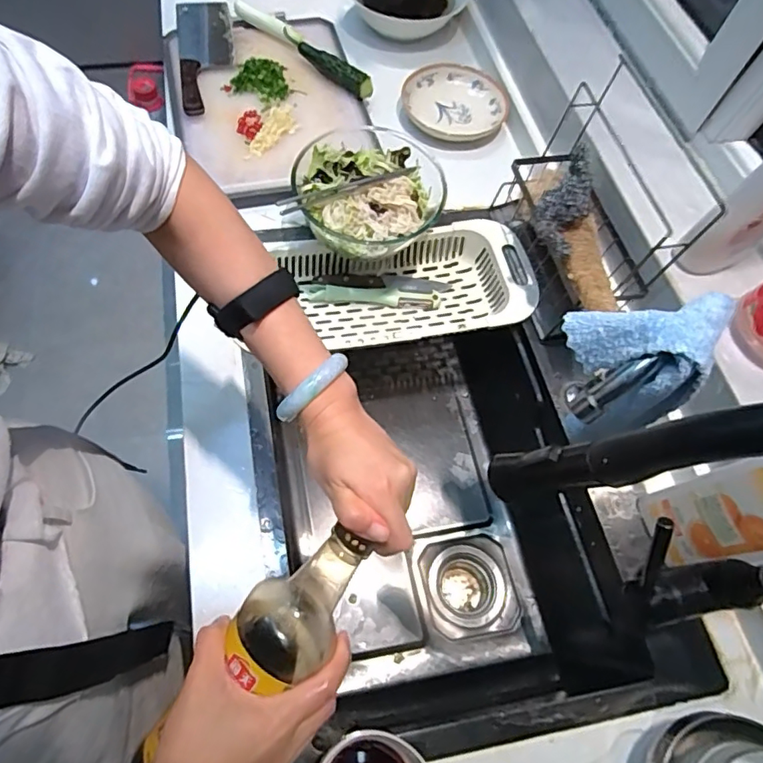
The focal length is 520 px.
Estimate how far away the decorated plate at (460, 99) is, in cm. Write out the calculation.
Endpoints: (400, 104), (509, 105)
Actual span: about 18.8 cm
Span in pixels = sqrt((509 - 400)^2 + (105 - 104)^2) = 109 px
Depth = focal length * actual span / span in pixels = 520 * 18.8 / 109 = 89.7 cm
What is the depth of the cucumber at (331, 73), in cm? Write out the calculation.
Endpoints: (297, 43), (371, 93)
Actual span: about 15.2 cm
Span in pixels = sqrt((371 - 297)^2 + (93 - 43)^2) = 89 px
Depth = focal length * actual span / span in pixels = 520 * 15.2 / 89 = 88.8 cm
